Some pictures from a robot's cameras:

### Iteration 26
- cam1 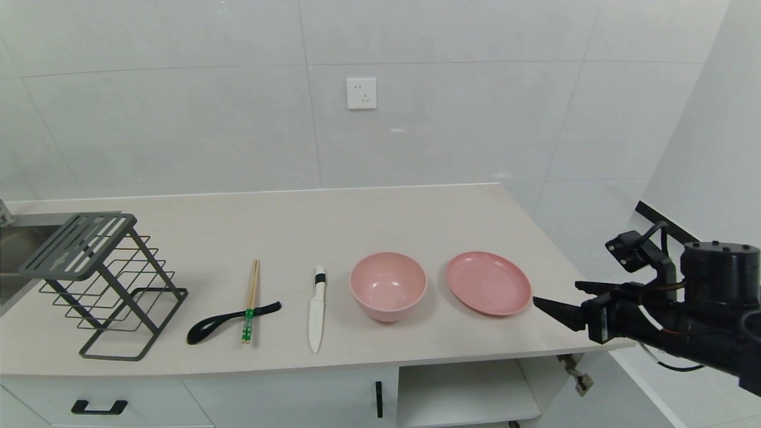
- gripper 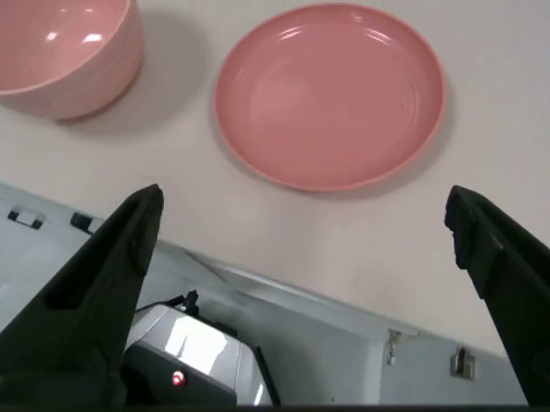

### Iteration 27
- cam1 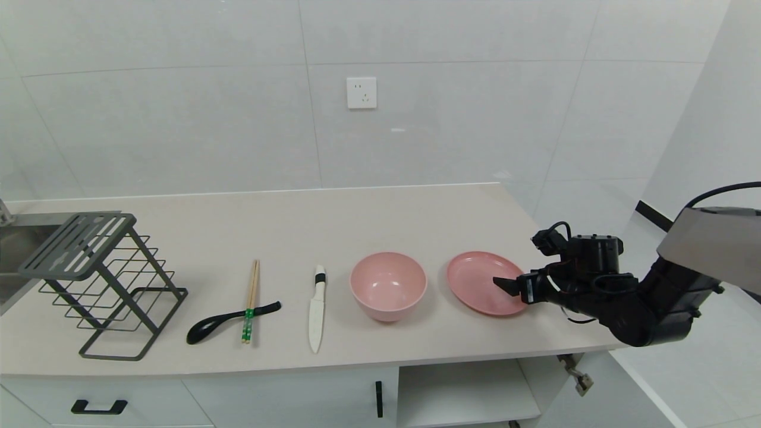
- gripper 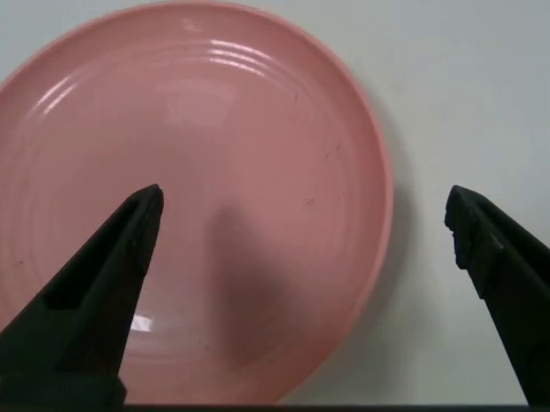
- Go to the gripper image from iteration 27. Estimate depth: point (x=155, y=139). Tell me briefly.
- 168mm from the camera.
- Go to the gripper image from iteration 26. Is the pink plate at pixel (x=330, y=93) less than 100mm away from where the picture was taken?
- nope
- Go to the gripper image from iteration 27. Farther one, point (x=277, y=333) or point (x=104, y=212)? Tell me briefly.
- Point (x=104, y=212).
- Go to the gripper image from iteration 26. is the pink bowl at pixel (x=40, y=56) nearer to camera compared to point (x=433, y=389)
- yep
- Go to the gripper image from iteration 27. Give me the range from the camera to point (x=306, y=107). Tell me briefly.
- Depth: 164mm.
